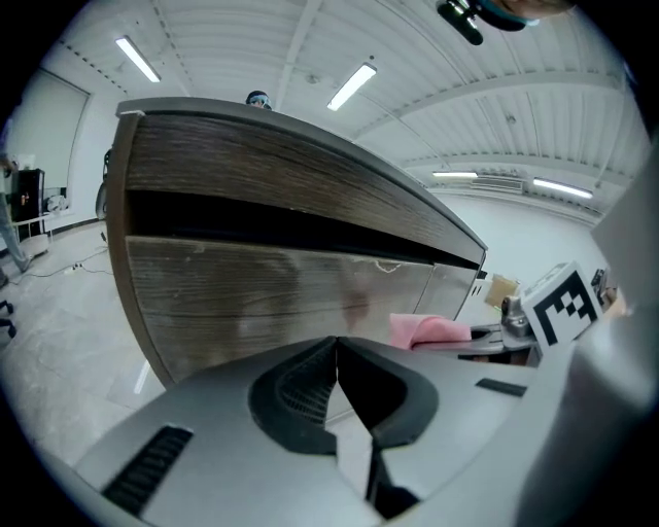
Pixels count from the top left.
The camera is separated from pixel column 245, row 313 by 12 centimetres.
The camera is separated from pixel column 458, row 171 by 281 centimetres.
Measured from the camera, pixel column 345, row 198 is 12 centimetres away.
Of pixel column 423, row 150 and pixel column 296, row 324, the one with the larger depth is pixel column 423, row 150.
